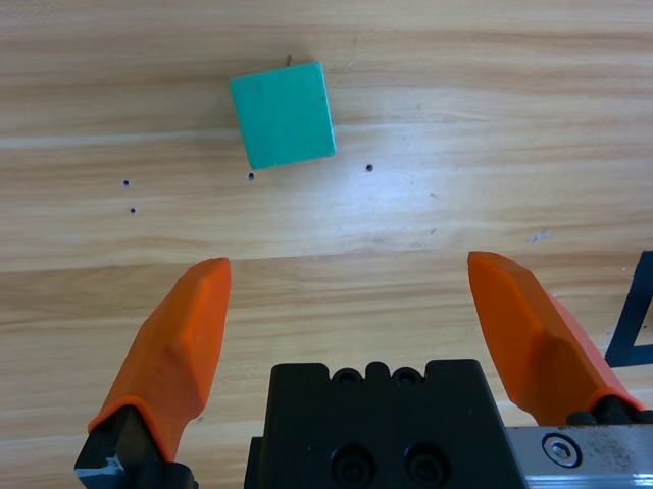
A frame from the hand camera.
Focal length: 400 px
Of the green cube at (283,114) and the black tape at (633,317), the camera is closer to the green cube.
